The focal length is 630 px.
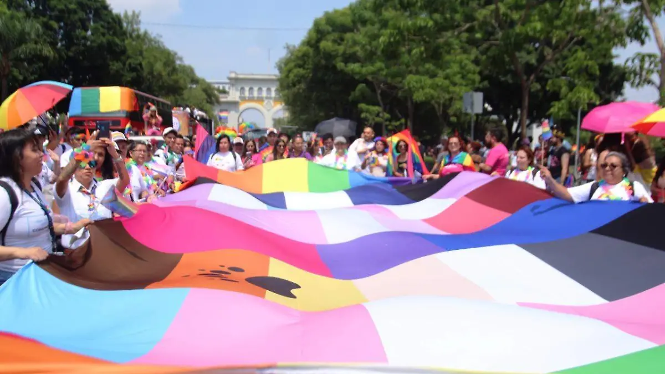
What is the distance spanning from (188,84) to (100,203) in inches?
2364

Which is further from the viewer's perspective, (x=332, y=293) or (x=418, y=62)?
(x=418, y=62)

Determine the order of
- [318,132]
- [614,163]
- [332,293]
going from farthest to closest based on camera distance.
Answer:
1. [318,132]
2. [614,163]
3. [332,293]

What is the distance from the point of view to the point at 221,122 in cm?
6981

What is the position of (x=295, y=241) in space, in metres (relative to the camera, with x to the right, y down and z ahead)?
(-0.31, 0.46, 5.25)

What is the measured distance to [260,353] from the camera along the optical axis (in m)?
2.65

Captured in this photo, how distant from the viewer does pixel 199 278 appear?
11.6 ft

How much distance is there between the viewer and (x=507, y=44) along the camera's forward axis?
13.7 m

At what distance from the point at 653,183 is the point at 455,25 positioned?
9142 millimetres

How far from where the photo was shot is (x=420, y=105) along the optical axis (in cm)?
3812

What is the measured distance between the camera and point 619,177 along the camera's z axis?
5.51m

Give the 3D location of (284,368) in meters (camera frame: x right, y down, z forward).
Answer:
(-0.19, 0.73, 2.52)

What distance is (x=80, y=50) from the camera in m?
39.3

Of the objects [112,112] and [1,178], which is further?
[112,112]

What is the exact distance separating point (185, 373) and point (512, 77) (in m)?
30.5

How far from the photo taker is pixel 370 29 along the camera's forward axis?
90.3ft

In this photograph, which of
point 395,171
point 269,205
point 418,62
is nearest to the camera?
point 269,205

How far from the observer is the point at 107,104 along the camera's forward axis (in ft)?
64.0

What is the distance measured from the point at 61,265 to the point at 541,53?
2767 cm

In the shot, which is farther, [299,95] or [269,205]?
[299,95]

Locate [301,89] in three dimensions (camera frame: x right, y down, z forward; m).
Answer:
(-2.27, -7.19, 46.22)

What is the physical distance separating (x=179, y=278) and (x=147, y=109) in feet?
62.8

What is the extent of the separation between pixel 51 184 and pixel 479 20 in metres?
10.8
